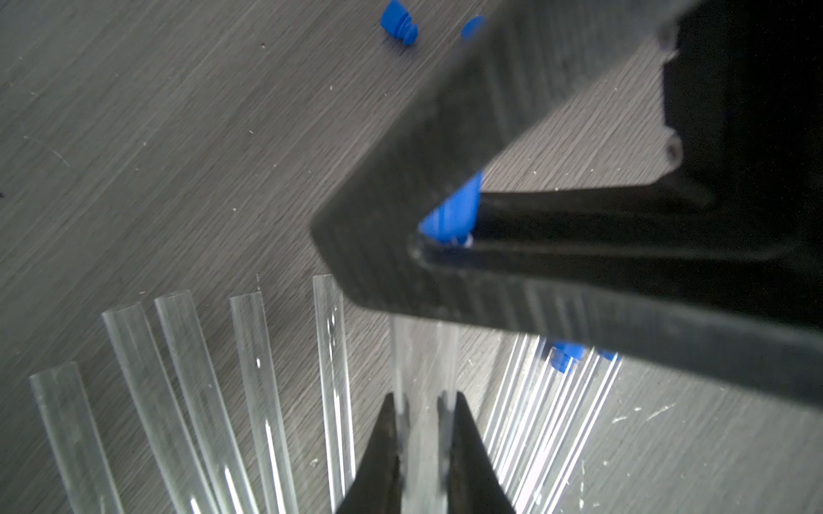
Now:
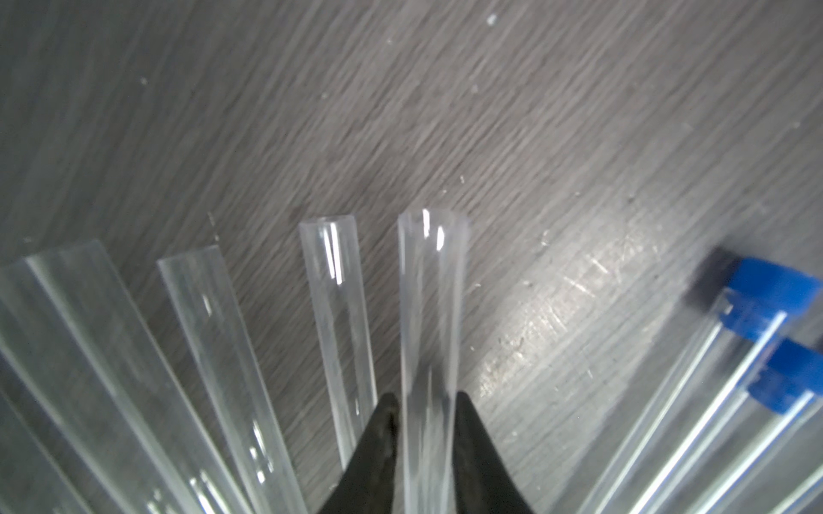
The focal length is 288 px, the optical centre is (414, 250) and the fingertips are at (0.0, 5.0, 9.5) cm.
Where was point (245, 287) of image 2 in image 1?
[271, 317]
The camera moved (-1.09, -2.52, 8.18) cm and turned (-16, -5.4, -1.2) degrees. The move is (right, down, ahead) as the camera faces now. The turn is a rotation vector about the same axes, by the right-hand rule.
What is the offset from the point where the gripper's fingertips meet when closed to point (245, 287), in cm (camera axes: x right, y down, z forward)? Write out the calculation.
Same point in image 1: (271, 317)
Lens distortion: small
Corrected for the turn = (271, 317) rotated by (16, 5.4, 1.2) degrees = (306, 232)
Disparity in x = 306 - 245 = 61 px
Pixels from centre = 306 - 414 = -108 px
Depth = (focal length * move right - pixels from centre * move ahead) / disparity = (288 * (-1.09) - (-108) * 8.18) / 61 = (-313.92 - (-883.44)) / 61 = 569.52 / 61 = 9.3 cm
Right of the camera = (x - centre x) * depth / focal length = (245 - 414) * 9.3 / 288 = -5.5 cm
Down from the camera = (y - centre y) * depth / focal length = (287 - 250) * 9.3 / 288 = 1.2 cm
Offset = (right, down, depth) - fingertips = (-5.5, 1.2, 9.3) - (0.0, 5.0, 9.5) = (-5.5, -3.8, -0.2) cm
Between the fingers? no
